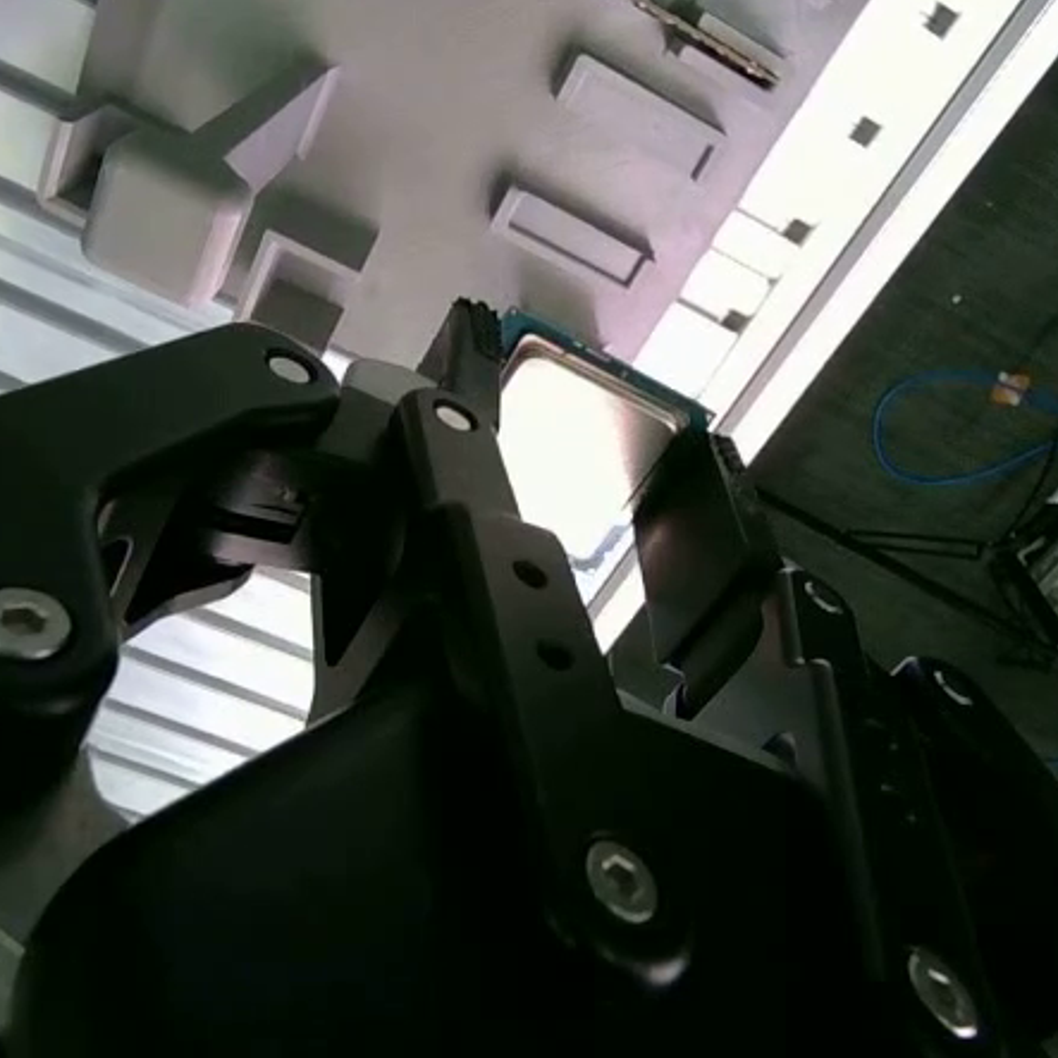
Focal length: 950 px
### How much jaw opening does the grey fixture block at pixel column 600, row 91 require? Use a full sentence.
To fit around the grey fixture block at pixel column 600, row 91, the fingers should spread 0.7 inches.

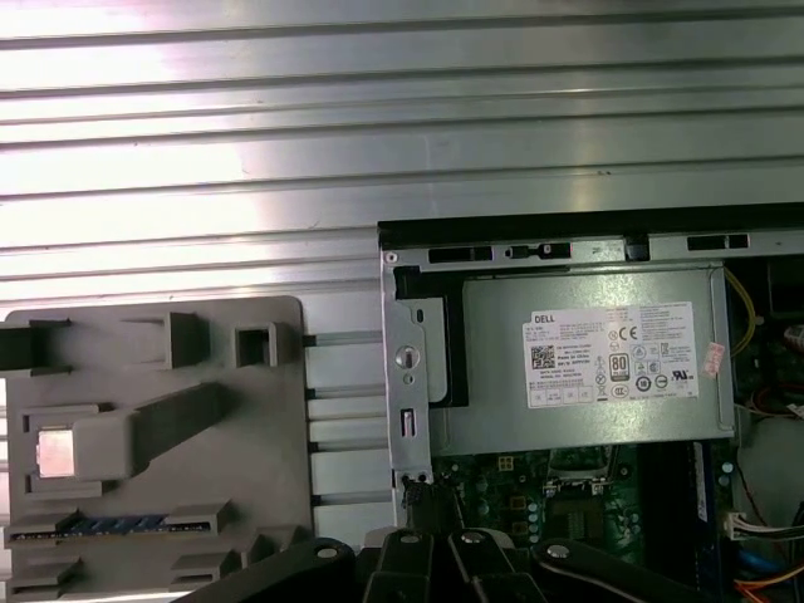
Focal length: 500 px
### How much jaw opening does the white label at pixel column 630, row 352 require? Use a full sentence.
To fit around the white label at pixel column 630, row 352, the fingers should spread 1.6 inches.

